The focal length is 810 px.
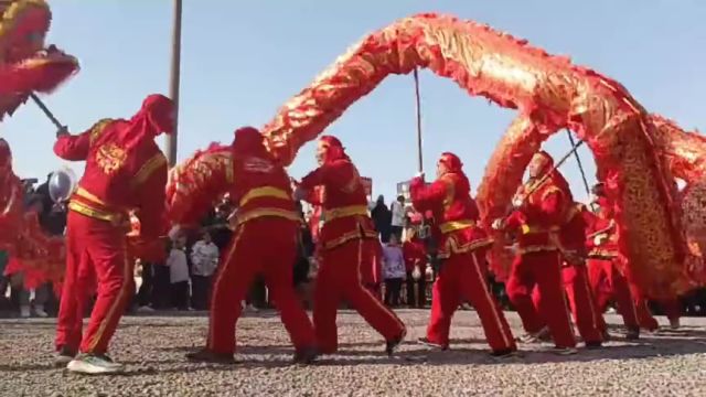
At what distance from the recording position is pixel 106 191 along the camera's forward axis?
5312mm

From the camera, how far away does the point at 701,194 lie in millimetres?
7883

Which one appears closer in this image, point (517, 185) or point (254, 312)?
point (517, 185)

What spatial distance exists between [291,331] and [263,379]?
90cm

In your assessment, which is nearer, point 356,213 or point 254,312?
point 356,213

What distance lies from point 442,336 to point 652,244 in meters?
1.95

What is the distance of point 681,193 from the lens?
22.8 ft

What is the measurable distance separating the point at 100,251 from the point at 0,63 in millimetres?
1822

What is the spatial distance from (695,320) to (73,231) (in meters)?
10.7

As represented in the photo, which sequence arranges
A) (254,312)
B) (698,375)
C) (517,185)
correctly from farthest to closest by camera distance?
1. (254,312)
2. (517,185)
3. (698,375)

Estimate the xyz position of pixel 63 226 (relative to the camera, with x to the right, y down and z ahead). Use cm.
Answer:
(-337, 33, 941)

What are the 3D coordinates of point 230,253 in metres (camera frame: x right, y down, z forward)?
(-0.89, 0.40, 5.86)

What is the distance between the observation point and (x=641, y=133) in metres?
6.02

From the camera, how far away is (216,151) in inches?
251

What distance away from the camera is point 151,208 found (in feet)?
18.0

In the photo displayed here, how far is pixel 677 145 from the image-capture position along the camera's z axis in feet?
29.2

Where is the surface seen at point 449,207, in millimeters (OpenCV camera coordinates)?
(823, 80, 6891)

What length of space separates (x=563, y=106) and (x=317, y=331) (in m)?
2.62

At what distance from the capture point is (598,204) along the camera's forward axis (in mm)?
9195

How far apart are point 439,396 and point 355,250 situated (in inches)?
84.1

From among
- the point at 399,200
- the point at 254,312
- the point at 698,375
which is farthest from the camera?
the point at 399,200

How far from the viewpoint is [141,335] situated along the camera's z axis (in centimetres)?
794
